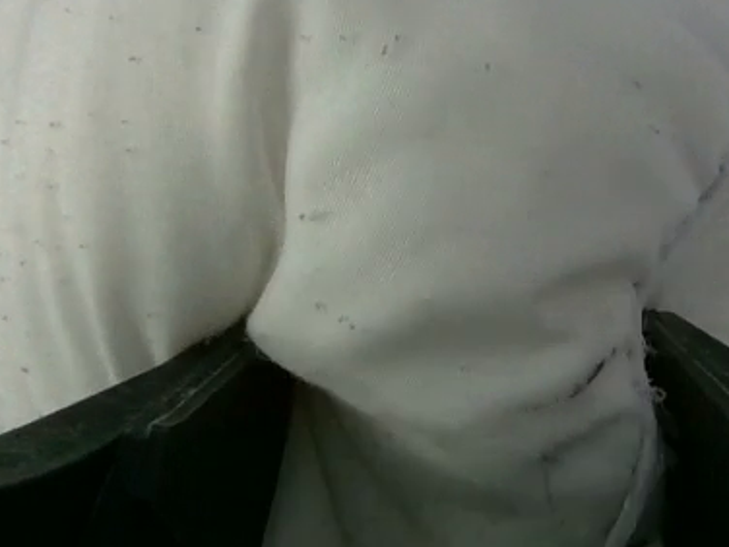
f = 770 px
Find the depth of the point at (582, 64). Its depth is about 10.2 cm.
How far back from the lens is the point at pixel (427, 144)? Looks like 10.1 cm.
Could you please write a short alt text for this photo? Close-up of pale, creased fabric with small dark specks, between dark gripper jaws.
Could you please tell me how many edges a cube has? Twelve edges
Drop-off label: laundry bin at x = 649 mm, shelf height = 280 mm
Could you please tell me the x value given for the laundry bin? 649 mm
Quick one: depth of the point at (427, 208)? It's roughly 10.2 cm from the lens.
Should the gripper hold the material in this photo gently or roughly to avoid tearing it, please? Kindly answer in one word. Gently
What's the z-distance of the point at (421, 92) from the camera? 10.0 cm from the camera.
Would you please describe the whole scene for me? Pale, off-white fabric fills most of the view, with soft folds and small dark specks scattered across it. Dark gripper parts appear at the lower left and lower right, with some of the fabric bunched between them. A few loose threads can be seen along an edge on the right.
